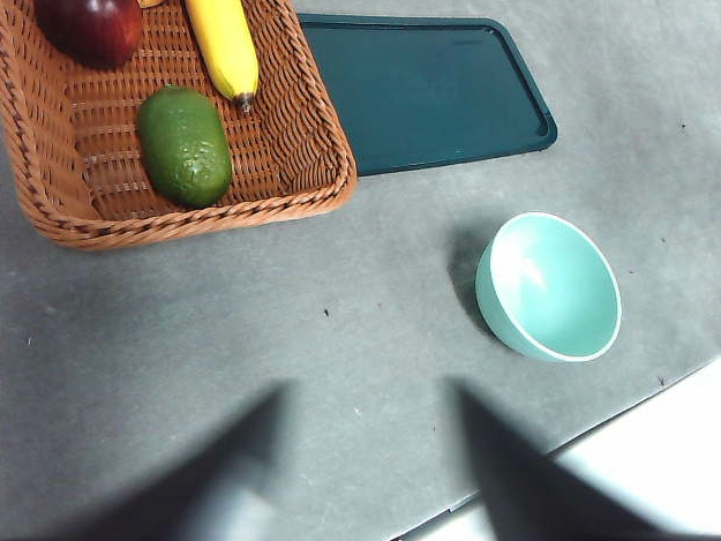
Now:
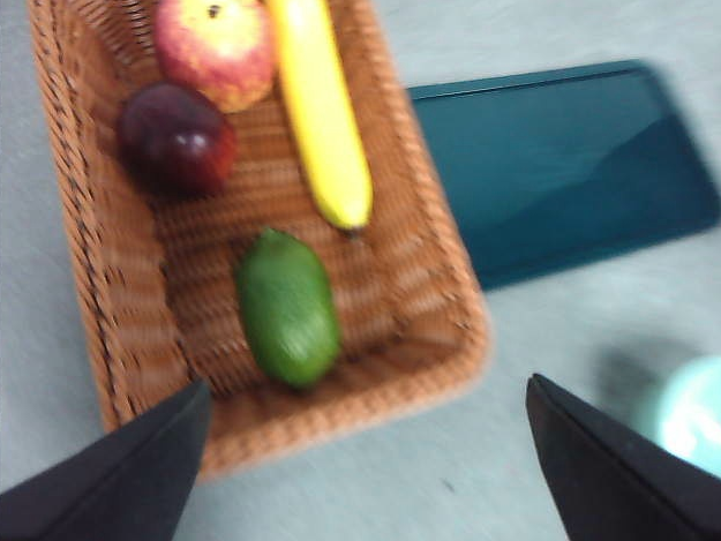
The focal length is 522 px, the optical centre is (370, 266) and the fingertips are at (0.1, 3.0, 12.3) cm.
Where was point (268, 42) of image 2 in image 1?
out of view
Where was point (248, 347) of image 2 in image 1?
[148, 186]
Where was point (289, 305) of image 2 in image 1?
[185, 126]
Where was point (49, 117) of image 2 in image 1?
out of view
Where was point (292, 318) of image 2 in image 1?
[188, 139]
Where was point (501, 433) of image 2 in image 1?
[370, 277]
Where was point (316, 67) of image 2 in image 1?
out of view
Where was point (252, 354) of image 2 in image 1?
[151, 191]
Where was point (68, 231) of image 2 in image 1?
out of view
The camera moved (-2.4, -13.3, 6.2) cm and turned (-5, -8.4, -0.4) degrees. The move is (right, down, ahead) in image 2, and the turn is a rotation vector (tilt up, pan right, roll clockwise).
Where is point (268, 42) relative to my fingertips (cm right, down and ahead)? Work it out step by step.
In image 1: out of view, so can't triangulate
Estimated depth ~ 30.1 cm
Right of the camera = (x - centre x) * depth / focal length = (268 - 370) * 30.1 / 522 = -5.9 cm
Down from the camera = (y - centre y) * depth / focal length = (42 - 266) * 30.1 / 522 = -12.9 cm
From the fingertips = (right, down, depth) - fingertips = (-5.9, -12.9, 30.1) - (0.1, 3.0, 12.3) = (-6.0, -15.9, 17.8) cm
Between the fingers? no
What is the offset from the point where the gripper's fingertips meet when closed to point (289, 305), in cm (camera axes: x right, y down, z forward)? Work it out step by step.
In image 1: (185, 126)
Lens distortion: small
Corrected for the turn = (185, 126) rotated by (5, 8.4, 0.4) degrees = (265, 82)
Parallax in y = 82 - 305 = -223 px
Pixels from centre = 82 - 266 = -184 px
Depth = (focal length * move down - pixels from centre * move ahead) / parallax = (522 * (-13.3) - (-184) * 6.2) / (-223) = (-6942.6 - (-1140.8)) / (-223) = -5801.8 / (-223) = 26.0 cm
Right of the camera = (x - centre x) * depth / focal length = (289 - 370) * 26.0 / 522 = -4.0 cm
Down from the camera = (y - centre y) * depth / focal length = (305 - 266) * 26.0 / 522 = 1.9 cm
From the fingertips = (right, down, depth) - fingertips = (-4.0, 1.9, 26.0) - (0.1, 3.0, 12.3) = (-4.1, -1.1, 13.7) cm
Between the fingers? no
